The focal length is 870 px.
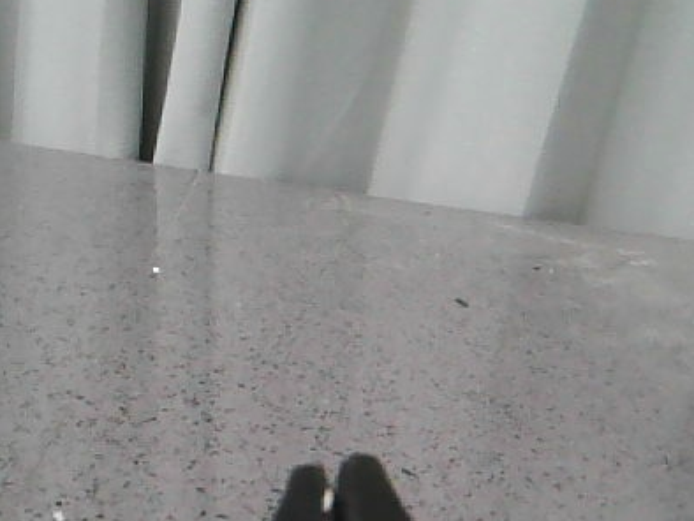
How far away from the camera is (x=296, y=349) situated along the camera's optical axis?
382 mm

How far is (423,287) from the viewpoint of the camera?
47.7 cm

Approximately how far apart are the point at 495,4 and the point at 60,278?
365 mm

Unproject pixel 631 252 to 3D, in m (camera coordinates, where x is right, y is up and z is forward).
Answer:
(0.196, 0.005, 0.605)

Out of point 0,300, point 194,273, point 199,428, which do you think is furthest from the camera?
point 194,273

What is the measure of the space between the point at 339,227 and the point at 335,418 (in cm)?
23.6

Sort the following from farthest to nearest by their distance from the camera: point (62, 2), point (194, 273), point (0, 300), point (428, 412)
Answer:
point (62, 2), point (194, 273), point (0, 300), point (428, 412)

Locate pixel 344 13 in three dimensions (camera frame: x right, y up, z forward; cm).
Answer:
(-0.2, 17.3, 61.3)

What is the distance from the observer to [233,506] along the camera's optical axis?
10.63 inches

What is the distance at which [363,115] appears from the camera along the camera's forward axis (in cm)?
65.6

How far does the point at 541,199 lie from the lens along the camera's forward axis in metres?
0.656

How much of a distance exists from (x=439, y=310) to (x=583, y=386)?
0.088m

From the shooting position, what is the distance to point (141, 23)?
600 mm

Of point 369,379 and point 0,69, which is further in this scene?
point 0,69

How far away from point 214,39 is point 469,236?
219mm

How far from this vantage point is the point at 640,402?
387mm

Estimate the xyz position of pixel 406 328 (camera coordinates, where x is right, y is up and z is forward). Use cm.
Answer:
(2.9, -3.3, 42.2)

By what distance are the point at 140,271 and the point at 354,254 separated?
13.4 centimetres

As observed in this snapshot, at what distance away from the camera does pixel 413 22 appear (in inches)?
25.06

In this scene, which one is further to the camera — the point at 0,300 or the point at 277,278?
the point at 277,278

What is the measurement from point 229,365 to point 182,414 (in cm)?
4.6

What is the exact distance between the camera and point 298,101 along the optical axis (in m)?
0.623

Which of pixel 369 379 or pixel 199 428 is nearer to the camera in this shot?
pixel 199 428
